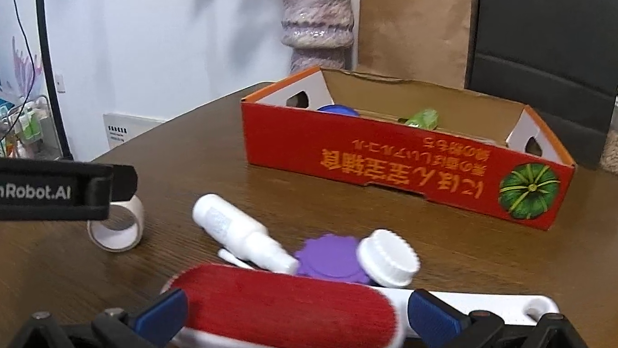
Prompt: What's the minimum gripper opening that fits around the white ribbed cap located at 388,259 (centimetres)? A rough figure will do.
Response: 4

